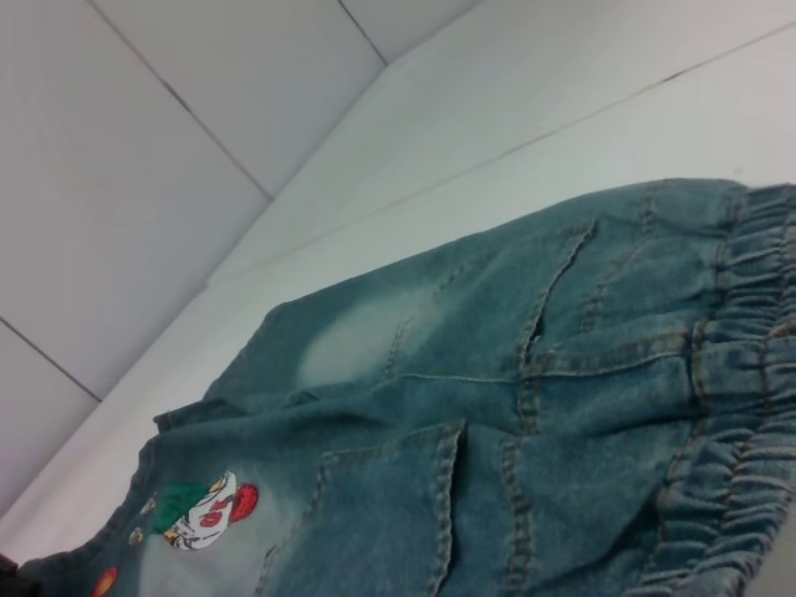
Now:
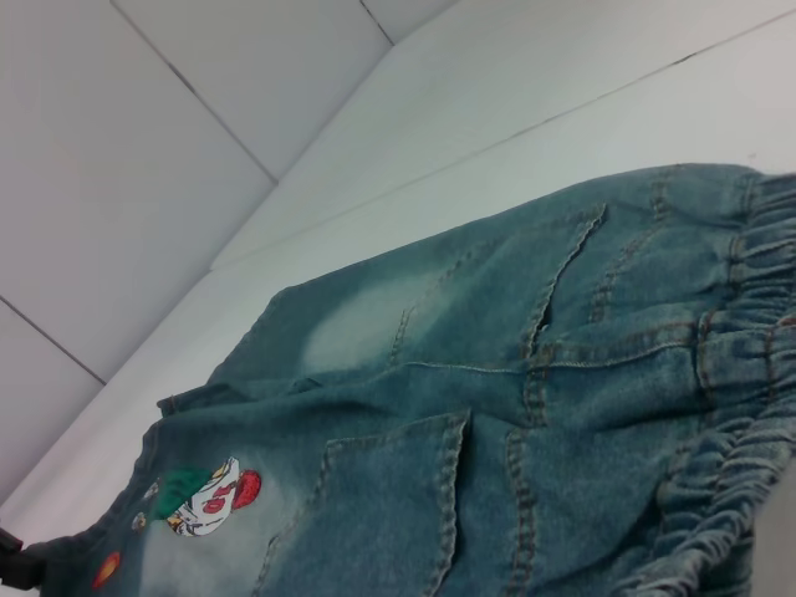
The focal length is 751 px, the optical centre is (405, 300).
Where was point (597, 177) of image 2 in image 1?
[587, 191]
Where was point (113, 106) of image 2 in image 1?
[109, 125]
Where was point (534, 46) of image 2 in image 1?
[524, 65]
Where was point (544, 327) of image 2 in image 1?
[536, 338]
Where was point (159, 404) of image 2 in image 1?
[156, 420]
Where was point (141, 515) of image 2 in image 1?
[138, 530]
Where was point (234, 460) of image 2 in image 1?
[231, 474]
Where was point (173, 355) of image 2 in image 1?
[169, 371]
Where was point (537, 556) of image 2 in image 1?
[533, 560]
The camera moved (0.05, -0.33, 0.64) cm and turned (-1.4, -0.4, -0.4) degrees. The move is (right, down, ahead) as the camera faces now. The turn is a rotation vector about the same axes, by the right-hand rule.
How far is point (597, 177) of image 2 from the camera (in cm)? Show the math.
Same point in image 1: (587, 191)
Lens distortion: small
Without the rotation = (587, 191) rotated by (1.4, 0.4, 0.4) degrees = (594, 173)
Shift in y = 173 − 177 = -4 px, too small to triangulate
Depth ≈ 47.4 cm
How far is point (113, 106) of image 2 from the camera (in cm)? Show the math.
Same point in image 1: (109, 125)
Lens distortion: small
Without the rotation = (109, 125) rotated by (1.4, 0.4, 0.4) degrees = (115, 104)
Shift in x = 115 − 113 = 2 px, too small to triangulate
Depth ≈ 99.3 cm
